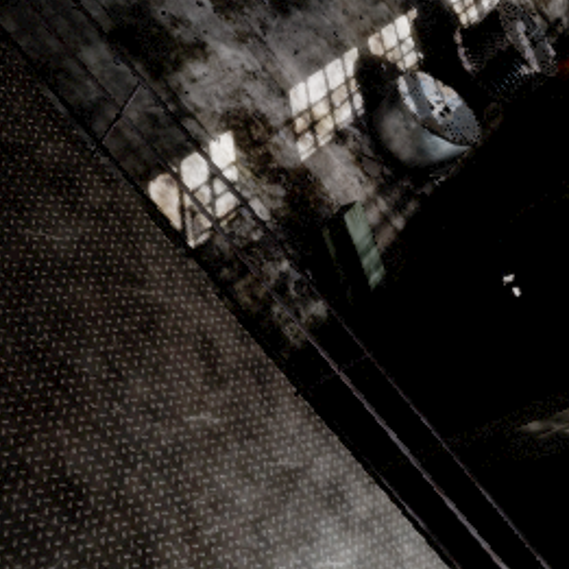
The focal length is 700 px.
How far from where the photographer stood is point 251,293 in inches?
456

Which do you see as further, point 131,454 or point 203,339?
point 203,339

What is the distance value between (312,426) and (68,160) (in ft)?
7.92

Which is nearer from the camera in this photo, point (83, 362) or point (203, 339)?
point (83, 362)

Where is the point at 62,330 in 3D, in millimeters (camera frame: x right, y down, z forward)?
(-1282, 251, 3928)

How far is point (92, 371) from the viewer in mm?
3920

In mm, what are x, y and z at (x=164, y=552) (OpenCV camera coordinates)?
(-639, 1468, 3616)

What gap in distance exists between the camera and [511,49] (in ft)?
60.8

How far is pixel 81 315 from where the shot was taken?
13.4ft

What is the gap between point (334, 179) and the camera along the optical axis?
14756mm

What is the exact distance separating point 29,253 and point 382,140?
1291cm

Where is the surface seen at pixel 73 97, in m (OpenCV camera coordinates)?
(-3.29, -2.80, 11.13)

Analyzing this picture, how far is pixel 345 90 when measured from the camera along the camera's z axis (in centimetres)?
1670

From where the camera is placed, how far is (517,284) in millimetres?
17407

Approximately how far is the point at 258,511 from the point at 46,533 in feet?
4.71

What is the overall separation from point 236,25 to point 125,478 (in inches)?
508

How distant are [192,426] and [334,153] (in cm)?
1156

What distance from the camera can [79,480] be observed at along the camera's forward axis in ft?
11.5

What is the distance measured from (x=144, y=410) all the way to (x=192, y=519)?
0.70 metres

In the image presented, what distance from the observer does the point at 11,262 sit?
12.9ft
